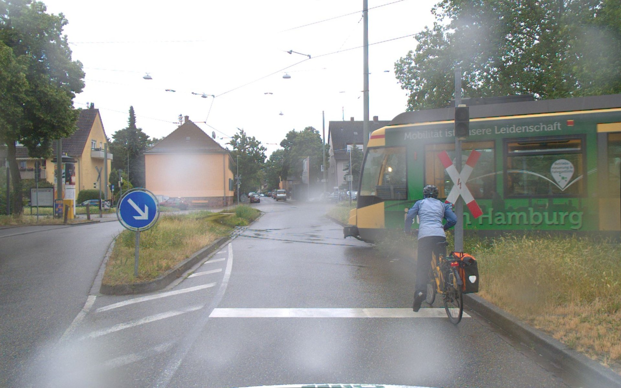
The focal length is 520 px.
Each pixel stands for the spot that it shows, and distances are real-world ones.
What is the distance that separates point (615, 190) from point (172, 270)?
348 inches

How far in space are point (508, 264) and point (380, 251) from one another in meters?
4.63

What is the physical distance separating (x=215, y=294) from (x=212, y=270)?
173 centimetres

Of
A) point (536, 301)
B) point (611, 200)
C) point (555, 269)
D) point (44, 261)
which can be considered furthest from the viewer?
point (611, 200)

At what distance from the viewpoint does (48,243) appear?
8.05 m

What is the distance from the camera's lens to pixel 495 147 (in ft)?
38.2

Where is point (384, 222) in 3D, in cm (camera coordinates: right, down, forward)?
(170, 73, 1283)

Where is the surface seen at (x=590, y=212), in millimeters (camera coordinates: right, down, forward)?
(5691, 436, 10831)

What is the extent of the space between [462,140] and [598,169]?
2809 mm

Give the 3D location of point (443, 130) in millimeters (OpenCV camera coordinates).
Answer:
(2966, -1340, 12101)

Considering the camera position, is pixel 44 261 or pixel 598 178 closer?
pixel 44 261

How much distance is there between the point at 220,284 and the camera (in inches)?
341

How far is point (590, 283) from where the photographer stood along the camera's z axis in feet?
22.1

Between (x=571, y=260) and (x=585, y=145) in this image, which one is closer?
(x=571, y=260)

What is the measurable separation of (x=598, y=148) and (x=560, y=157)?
0.74 meters

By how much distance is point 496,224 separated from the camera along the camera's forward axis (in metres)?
11.6

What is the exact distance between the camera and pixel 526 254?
7.53m

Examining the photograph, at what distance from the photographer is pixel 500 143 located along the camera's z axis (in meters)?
11.6

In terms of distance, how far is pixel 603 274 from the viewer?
253 inches

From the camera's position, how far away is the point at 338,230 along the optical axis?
14182 millimetres

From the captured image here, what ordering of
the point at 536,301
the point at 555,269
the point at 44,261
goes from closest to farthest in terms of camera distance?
1. the point at 536,301
2. the point at 555,269
3. the point at 44,261

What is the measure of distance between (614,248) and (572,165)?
8.69ft

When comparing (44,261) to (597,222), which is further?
(597,222)
